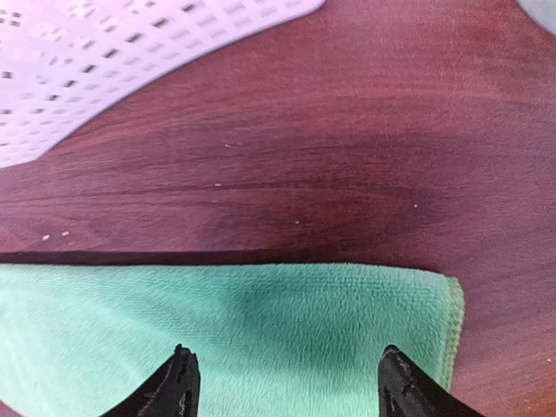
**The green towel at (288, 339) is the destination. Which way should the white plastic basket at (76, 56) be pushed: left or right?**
right

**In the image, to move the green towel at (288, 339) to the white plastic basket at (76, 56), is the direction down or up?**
up

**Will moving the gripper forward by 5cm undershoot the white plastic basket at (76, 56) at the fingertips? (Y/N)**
N

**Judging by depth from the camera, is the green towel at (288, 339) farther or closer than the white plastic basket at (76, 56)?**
farther

